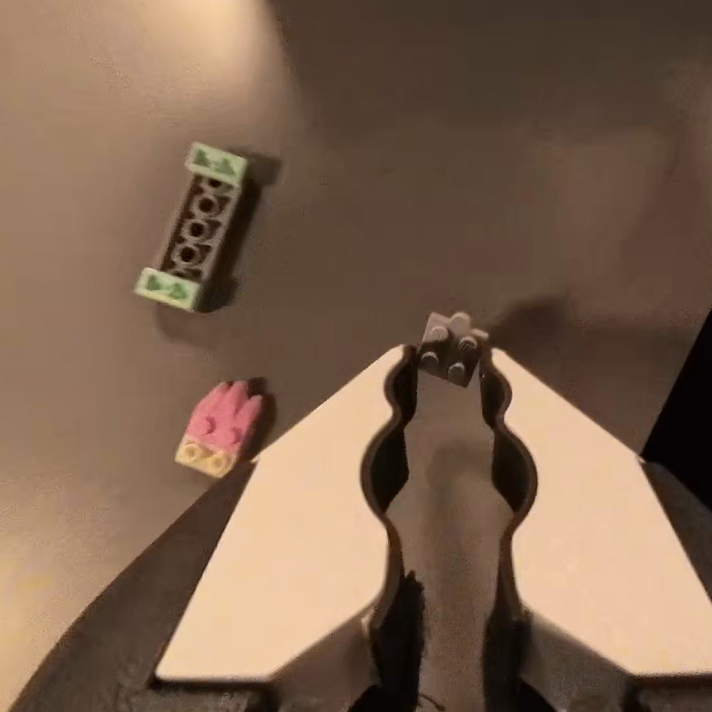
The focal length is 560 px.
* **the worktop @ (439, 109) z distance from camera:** 7.3 inches.
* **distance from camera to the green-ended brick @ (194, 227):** 7.3 inches.
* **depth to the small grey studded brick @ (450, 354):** 5.5 inches.
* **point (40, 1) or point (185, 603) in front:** Point (185, 603).
